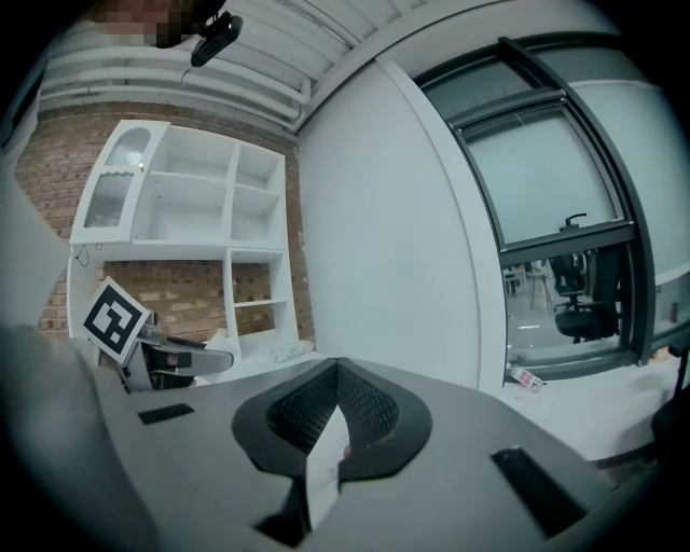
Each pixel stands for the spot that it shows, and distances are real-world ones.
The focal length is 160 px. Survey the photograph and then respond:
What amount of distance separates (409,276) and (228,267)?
77.1cm

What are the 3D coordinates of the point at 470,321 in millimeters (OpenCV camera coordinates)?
(470, 167, 509)

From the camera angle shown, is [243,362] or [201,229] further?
[201,229]

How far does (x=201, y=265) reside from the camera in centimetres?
70.7

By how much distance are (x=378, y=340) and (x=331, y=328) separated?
349mm

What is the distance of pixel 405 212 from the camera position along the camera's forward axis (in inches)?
26.29

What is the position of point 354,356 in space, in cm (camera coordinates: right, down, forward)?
(5.6, 46.3, 89.6)

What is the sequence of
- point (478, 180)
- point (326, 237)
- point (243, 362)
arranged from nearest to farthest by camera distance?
point (243, 362), point (478, 180), point (326, 237)

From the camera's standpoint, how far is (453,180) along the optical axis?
1.689 feet

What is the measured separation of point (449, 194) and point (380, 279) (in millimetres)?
478

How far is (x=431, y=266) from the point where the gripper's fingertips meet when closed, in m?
0.622

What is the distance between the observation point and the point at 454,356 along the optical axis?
0.540m

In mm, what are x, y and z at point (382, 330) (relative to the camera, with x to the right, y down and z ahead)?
(185, 263, 769)

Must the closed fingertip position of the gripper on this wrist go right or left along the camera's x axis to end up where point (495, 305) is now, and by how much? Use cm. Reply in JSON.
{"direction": "right", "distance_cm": 52.8}

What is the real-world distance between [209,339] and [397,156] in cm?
133.2

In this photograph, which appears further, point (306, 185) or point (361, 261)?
point (306, 185)

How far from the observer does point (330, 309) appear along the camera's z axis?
101.8cm

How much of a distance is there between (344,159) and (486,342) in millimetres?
1190

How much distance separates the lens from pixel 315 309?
1129 millimetres

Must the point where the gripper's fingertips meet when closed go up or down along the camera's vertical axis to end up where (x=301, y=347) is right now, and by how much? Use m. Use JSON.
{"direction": "down", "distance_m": 0.245}

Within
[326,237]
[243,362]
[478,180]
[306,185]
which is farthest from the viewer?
[306,185]

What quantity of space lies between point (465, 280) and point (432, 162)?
0.514 m

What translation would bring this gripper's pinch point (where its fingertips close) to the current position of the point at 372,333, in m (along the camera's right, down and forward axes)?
(0.151, 0.239, 0.702)

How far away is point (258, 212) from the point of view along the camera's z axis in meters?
0.901

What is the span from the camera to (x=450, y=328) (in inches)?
22.01

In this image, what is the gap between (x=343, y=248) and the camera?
92.5 cm

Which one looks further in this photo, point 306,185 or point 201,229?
point 306,185
